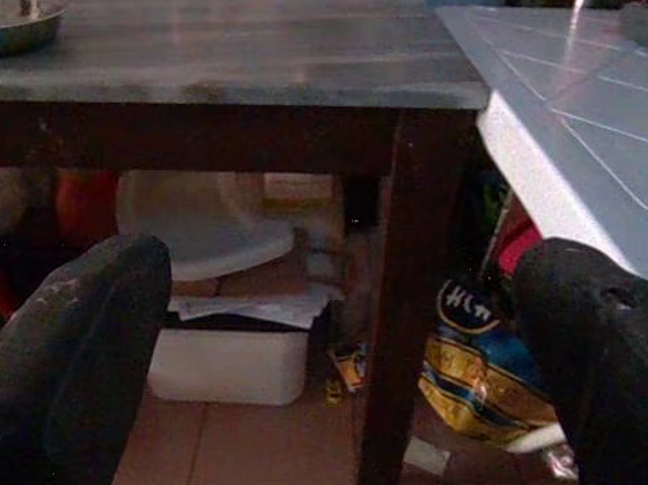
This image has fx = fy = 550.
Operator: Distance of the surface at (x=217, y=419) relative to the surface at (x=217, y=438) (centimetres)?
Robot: 3.6 cm
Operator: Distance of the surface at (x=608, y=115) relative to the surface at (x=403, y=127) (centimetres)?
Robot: 15.4 cm
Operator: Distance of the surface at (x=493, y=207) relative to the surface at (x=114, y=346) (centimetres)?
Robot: 96.8 cm
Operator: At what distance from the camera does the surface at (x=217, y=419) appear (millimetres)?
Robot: 967 mm
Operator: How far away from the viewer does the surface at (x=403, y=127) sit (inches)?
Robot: 18.5 in
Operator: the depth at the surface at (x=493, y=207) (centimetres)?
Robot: 98.3 cm
